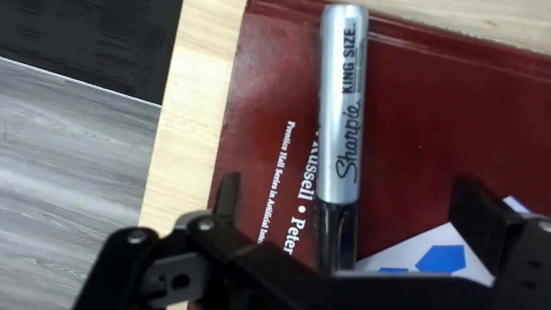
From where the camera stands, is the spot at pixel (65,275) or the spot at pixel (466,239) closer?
the spot at pixel (466,239)
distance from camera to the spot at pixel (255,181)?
21.1cm
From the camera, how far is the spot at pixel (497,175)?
19.7cm
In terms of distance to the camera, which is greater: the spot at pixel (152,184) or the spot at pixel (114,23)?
the spot at pixel (114,23)
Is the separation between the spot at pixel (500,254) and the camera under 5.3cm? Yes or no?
no
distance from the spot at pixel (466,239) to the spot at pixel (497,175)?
6.6cm
